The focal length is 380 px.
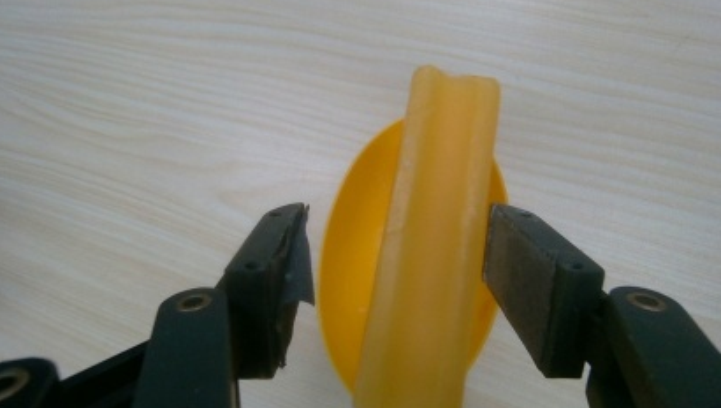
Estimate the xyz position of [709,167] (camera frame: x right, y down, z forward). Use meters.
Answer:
(0.187, -0.019, 0.203)

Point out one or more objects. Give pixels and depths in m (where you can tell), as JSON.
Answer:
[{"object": "yellow bowl-shaped holder", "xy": [342, 259], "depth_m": 0.173}, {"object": "pale yellow ridged stick", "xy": [438, 213]}]

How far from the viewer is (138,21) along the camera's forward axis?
0.290 m

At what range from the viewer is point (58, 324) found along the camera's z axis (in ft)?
0.760

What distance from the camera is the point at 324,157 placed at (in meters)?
0.236

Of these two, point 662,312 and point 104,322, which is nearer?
point 662,312

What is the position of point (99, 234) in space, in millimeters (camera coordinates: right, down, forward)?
(-168, 20, 244)

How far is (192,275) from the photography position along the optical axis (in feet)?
0.747

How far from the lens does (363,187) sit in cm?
18.1

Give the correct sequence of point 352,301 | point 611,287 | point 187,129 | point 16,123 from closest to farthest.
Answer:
point 352,301 → point 611,287 → point 187,129 → point 16,123

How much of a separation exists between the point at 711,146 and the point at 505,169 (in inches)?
4.27

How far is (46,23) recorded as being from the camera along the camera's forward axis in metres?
0.303

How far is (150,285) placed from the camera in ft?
0.754

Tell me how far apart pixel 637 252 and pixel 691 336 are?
0.548 ft

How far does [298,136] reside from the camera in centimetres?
24.3

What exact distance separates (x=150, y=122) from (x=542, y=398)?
289 millimetres

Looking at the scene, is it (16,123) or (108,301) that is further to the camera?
(16,123)

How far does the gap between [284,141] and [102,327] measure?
0.156 meters
